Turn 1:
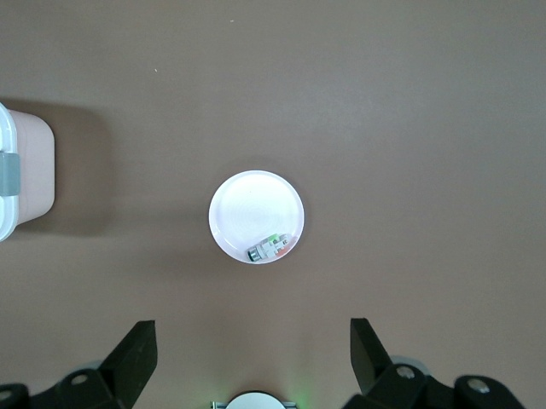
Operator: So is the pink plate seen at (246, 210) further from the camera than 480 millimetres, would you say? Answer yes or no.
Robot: Yes
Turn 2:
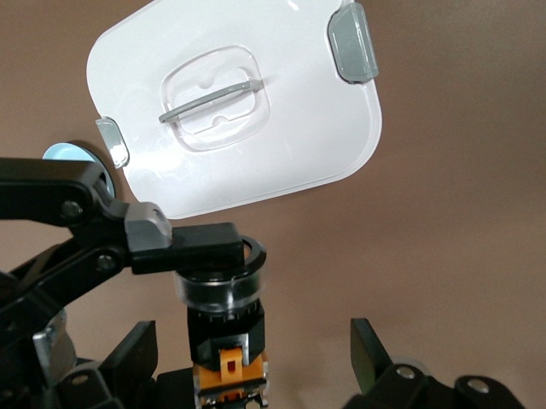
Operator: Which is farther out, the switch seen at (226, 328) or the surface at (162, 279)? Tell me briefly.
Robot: Farther: the surface at (162, 279)
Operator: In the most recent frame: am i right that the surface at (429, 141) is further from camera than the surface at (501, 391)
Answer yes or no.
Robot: Yes
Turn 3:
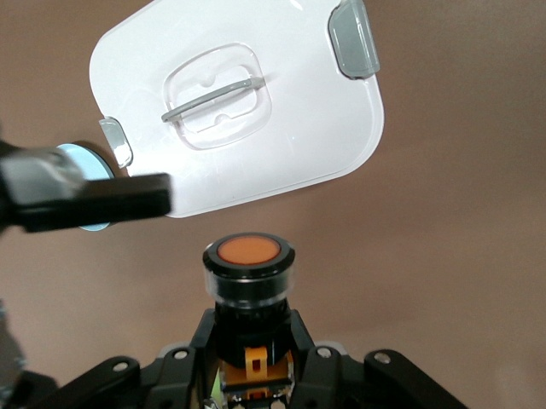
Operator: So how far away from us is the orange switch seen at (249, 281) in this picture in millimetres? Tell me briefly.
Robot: Approximately 112 millimetres.
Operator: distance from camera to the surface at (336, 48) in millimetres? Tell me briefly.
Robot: About 299 millimetres.
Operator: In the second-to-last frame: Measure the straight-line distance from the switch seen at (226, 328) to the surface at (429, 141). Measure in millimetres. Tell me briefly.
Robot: ~360 millimetres
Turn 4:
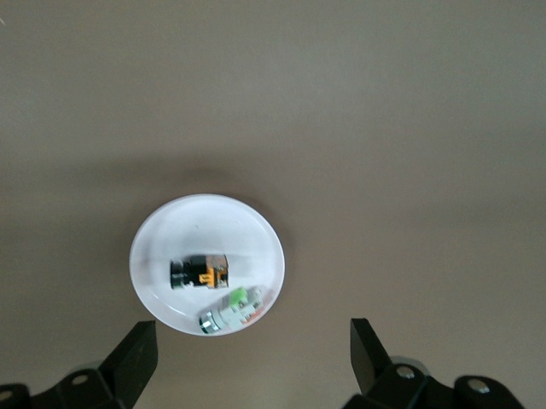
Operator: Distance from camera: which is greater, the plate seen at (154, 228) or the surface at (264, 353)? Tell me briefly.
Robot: Probably the surface at (264, 353).
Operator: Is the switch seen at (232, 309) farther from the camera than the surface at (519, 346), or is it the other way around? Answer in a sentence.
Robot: The surface at (519, 346) is deeper.
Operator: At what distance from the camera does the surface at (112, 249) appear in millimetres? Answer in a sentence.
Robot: It's roughly 401 millimetres from the lens.
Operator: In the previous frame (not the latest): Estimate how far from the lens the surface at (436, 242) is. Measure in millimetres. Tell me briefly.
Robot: Close to 483 millimetres.
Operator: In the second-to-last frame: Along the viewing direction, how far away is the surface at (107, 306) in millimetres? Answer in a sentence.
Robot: I'd say 794 millimetres.
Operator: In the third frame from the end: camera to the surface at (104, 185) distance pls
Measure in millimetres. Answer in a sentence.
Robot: It's about 212 millimetres away.
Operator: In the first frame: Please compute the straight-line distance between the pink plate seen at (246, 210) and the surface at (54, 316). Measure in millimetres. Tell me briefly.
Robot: Best guess: 473 millimetres.
